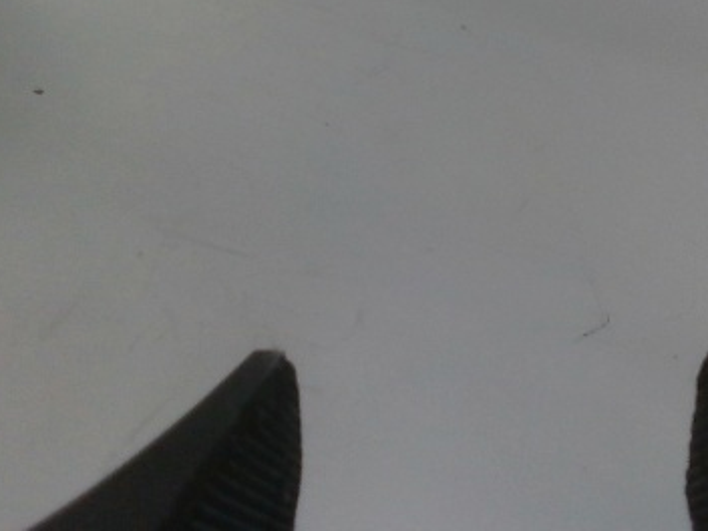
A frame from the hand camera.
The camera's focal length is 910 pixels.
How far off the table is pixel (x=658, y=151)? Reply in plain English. Its height is 0.0 cm.
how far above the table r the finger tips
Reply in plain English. The drop is 12.3 cm.
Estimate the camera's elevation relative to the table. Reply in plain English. The camera is at 22.0 cm.
